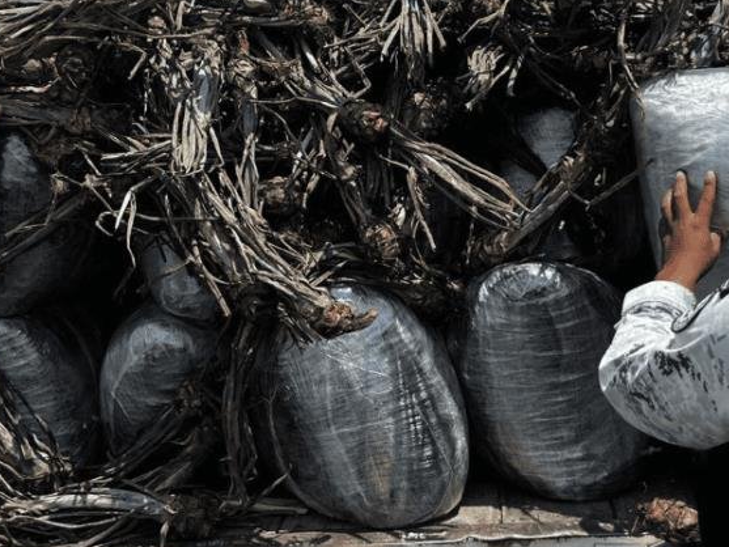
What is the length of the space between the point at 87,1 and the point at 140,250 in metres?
0.53

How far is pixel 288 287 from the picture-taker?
1947 mm

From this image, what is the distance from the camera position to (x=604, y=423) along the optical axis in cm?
207

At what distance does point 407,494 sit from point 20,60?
3.88 feet

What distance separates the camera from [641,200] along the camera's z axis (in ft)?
7.06

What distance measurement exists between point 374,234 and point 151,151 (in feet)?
1.55

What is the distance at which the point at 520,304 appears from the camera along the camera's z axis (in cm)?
205

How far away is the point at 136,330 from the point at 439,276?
633mm

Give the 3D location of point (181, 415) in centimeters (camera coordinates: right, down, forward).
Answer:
(-38, 29, 217)

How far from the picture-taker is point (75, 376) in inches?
90.4

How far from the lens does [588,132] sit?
2093 millimetres

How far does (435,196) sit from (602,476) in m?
0.66

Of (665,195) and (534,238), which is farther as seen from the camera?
(534,238)

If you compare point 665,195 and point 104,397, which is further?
point 104,397

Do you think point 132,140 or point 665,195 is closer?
point 665,195

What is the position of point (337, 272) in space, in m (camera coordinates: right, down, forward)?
(-0.05, 0.00, 2.09)

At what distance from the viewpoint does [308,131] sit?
2.20 metres

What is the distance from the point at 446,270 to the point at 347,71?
0.48 meters

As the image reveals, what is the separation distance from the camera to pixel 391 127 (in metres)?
2.15

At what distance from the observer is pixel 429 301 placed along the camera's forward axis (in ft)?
6.86

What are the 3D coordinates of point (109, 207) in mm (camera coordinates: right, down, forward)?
(-494, -128, 2031)
